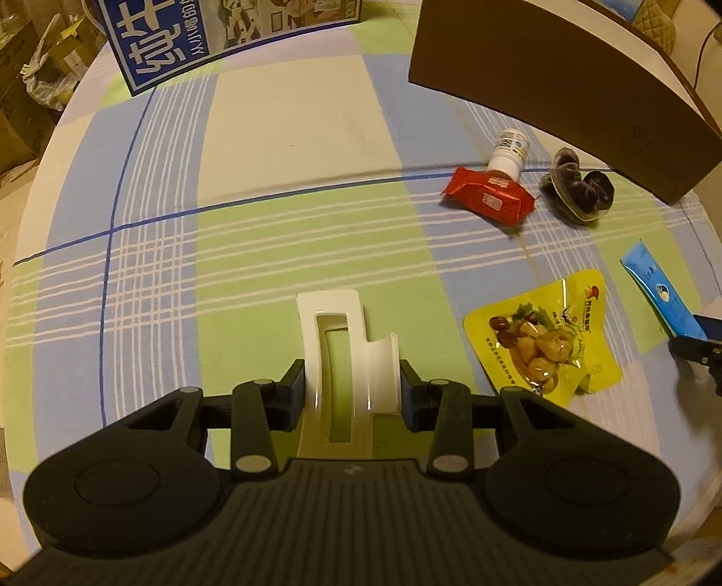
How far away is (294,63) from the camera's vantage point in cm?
26.9

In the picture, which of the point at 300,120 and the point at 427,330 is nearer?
the point at 427,330

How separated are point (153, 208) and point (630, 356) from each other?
0.36 metres

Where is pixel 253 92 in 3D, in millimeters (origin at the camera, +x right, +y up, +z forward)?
(-87, 172, 250)

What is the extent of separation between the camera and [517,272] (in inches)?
8.03

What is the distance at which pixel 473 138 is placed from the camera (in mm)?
245

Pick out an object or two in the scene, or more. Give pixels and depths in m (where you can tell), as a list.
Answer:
- yellow snack pouch [541, 333]: 0.174 m
- tube [656, 288]
- small white bottle [507, 153]: 0.213 m
- red packet [489, 198]: 0.199 m
- blue milk carton box [216, 40]: 0.247 m
- dark scrunchie [579, 189]: 0.194 m

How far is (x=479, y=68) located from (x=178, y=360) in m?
0.31

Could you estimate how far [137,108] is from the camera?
0.788 feet

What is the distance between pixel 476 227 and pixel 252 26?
0.29 m

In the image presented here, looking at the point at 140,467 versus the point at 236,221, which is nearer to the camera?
the point at 140,467

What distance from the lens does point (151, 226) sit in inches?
7.80

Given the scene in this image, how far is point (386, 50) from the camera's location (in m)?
0.29

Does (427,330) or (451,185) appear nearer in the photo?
(427,330)

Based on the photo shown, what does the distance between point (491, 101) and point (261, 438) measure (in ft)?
1.02

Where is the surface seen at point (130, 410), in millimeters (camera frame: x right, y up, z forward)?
(-127, -69, 153)

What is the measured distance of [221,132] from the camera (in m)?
0.23

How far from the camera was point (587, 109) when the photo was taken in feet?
0.70
